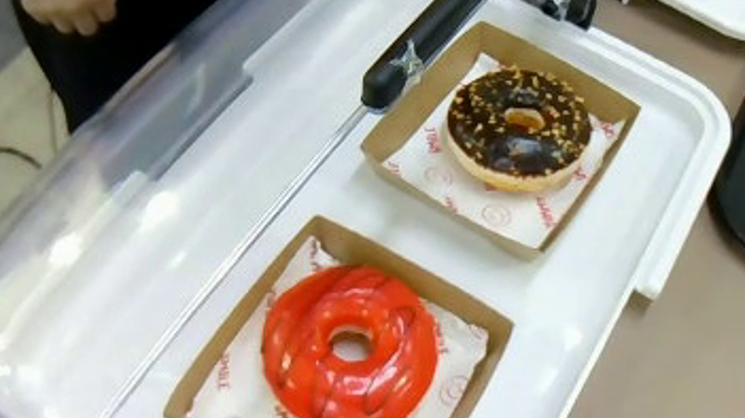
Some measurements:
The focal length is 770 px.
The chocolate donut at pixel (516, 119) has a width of 3.6 inches.
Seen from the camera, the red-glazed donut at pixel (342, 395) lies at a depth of 14.5 inches.
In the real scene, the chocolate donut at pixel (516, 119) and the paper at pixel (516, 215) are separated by 2.4 inches, point to point.
